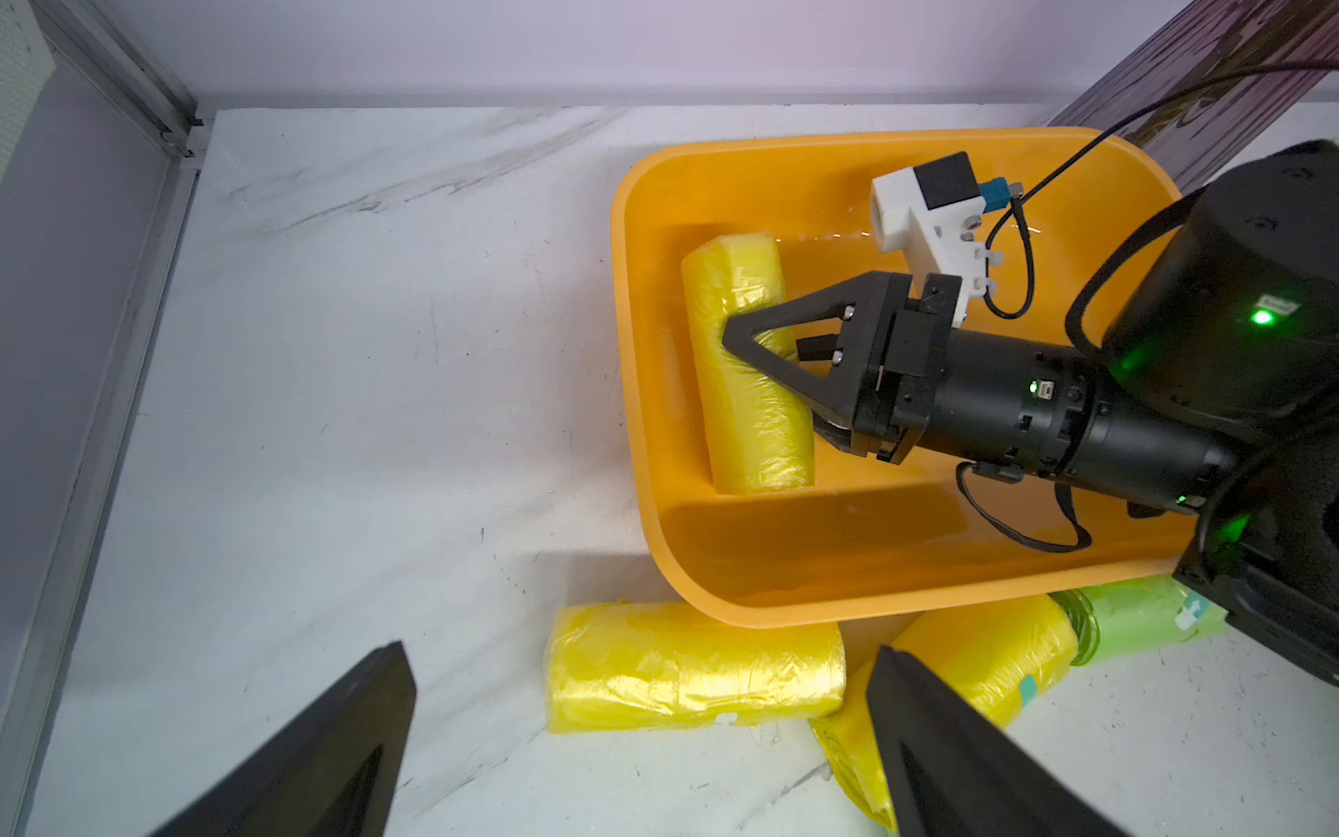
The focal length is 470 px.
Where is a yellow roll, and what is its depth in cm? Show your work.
Location: (648, 667)
Opposite edges: (547, 670), (843, 658)
Span in pixels = √((843 - 547)² + (670 - 658)²) = 296 px
Actual span ≈ 13.5 cm
Distance = focal length × actual span / span in pixels = 470 × 13.5 / 296 = 21.4 cm
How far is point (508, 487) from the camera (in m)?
0.275
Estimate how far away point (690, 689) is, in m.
0.209
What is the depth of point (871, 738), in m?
0.208
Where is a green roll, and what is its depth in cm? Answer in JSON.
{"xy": [1141, 614], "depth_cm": 22.7}
